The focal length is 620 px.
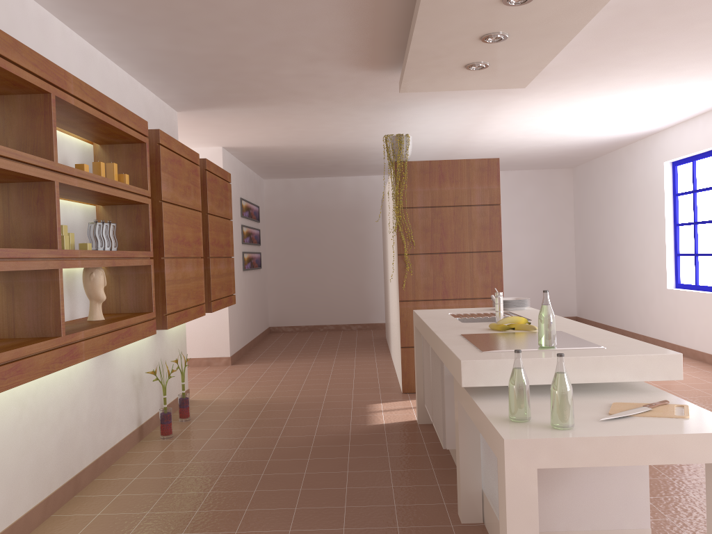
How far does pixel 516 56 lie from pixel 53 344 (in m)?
2.94

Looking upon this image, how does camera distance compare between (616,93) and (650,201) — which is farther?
(650,201)

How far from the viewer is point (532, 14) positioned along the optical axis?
3038 mm

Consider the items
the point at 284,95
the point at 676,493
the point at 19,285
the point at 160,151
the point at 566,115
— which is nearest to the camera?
the point at 19,285

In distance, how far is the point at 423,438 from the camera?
13.2 feet

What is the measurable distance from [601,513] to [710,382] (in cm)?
375

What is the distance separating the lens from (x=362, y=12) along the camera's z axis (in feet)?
10.8

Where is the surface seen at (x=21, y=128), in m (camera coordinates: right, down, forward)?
(-1.30, -0.54, 2.39)

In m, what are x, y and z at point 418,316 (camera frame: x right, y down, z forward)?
(0.41, 0.32, 4.00)

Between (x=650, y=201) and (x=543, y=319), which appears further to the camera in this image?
(x=650, y=201)

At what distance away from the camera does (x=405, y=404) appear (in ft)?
16.2

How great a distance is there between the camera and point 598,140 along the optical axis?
24.4 ft

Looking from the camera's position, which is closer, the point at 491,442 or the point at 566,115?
the point at 491,442

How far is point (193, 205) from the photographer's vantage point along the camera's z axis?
172 inches

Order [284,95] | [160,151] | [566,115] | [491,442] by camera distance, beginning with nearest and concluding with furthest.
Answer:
[491,442], [160,151], [284,95], [566,115]

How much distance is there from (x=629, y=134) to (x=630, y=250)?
5.20 feet

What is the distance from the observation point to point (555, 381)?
190 centimetres

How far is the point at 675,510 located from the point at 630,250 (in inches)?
224

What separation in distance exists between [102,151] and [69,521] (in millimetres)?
1925

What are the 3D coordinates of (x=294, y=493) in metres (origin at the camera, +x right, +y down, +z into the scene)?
(-0.31, 1.16, 3.15)

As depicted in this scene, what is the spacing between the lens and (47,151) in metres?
2.39

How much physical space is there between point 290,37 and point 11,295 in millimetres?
2128

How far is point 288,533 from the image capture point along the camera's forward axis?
2.69 metres
